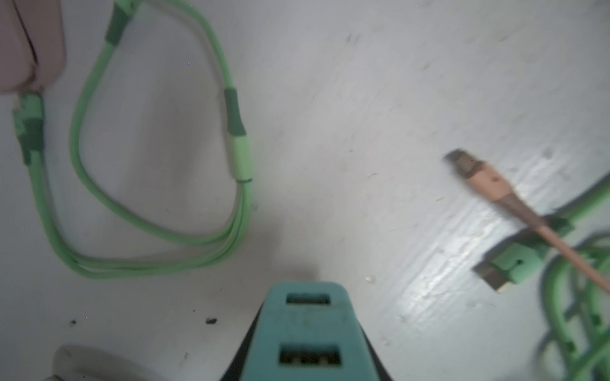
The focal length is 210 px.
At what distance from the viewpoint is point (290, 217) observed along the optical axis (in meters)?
0.114

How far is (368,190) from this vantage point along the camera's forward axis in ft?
0.345

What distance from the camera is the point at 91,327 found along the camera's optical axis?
0.146 metres

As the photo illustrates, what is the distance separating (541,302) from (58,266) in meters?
0.279

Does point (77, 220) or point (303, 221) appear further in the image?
point (77, 220)

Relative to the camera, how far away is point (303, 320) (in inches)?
2.52

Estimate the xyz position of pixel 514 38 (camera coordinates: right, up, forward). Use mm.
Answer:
(88, 58, 89)

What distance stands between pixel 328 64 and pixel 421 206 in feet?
0.253

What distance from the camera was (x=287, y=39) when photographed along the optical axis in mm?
105

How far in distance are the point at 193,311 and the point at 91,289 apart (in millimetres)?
75

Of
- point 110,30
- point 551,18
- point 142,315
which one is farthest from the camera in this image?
point 142,315

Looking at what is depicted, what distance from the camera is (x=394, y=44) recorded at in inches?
3.81

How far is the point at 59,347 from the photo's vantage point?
0.153m

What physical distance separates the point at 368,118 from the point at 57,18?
18.2 centimetres

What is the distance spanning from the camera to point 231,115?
110 millimetres

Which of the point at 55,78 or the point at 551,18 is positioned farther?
the point at 55,78

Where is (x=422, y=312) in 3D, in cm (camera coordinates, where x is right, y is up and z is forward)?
(5.9, -5.9, 10.7)
